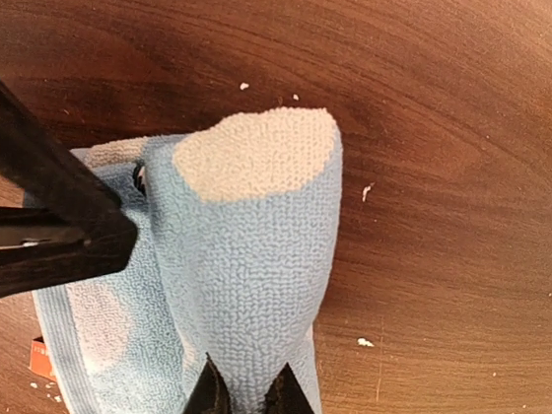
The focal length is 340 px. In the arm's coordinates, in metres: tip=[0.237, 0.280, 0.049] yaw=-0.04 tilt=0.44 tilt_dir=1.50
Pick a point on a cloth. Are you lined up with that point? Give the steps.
Cloth: pixel (232, 203)
Going straight down, the gripper lands at: (247, 365)
Error right in the picture ≈ -0.003 m
Error up in the picture ≈ 0.050 m
Picture right, in the arm's axes = (cos(yaw), sin(yaw)) = (cos(-0.04), sin(-0.04)) = (0.999, -0.040)
Picture up, in the arm's axes = (-sin(yaw), cos(yaw)) = (0.040, 0.999)
Move = error right × picture right + error up × picture up = -0.003 × (0.999, -0.040) + 0.050 × (0.040, 0.999) = (-0.001, 0.050) m
New position = tip + move = (0.237, 0.280) + (-0.001, 0.050) = (0.236, 0.330) m
Distance to move = √((-0.001)² + 0.050²) = 0.050 m
Lined up (within 0.02 m)? 0.050 ≥ 0.02, so no
